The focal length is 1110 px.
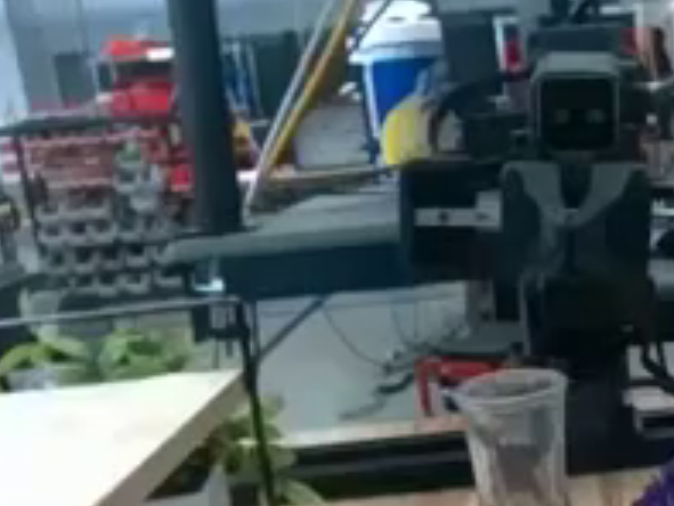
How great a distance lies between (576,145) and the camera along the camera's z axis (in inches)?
21.11

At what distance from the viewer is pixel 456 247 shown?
23.18 inches

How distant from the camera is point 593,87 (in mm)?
516

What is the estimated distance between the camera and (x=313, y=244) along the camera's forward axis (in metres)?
0.665

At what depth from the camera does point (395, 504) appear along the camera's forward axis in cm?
53.2
